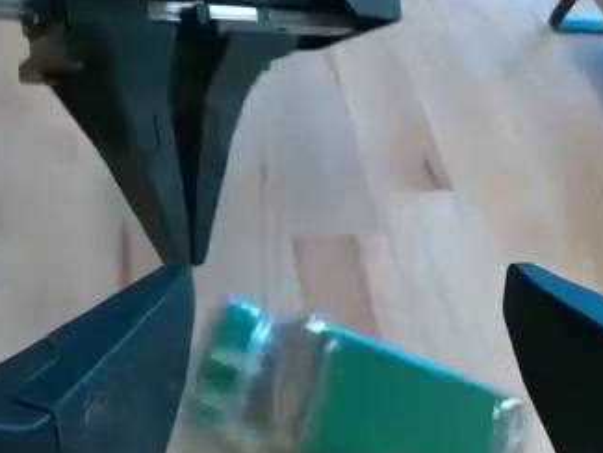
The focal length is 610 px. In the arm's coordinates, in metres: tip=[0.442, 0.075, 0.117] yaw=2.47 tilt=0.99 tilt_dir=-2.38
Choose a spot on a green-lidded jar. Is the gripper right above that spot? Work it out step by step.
Green-lidded jar: pixel (346, 413)
Going straight down, the gripper lands at: (272, 414)
Gap right in the picture ≈ 0.021 m
Gap up in the picture ≈ 0.000 m
Picture right, in the arm's axes = (cos(yaw), sin(yaw)) = (cos(2.47), sin(2.47)) = (-0.783, 0.622)
Picture up, in the arm's axes = (-sin(yaw), cos(yaw)) = (-0.622, -0.783)
Move = gap right × picture right + gap up × picture up = 0.021 × (-0.783, 0.622) + 0.000 × (-0.622, -0.783) = (-0.016, 0.013) m
Target = tip + move = (0.442, 0.075) + (-0.016, 0.013) = (0.426, 0.088) m
Distance to move = √((-0.016)² + 0.013²) = 0.021 m
Lined up (within 0.02 m)? 0.021 ≥ 0.02, so no
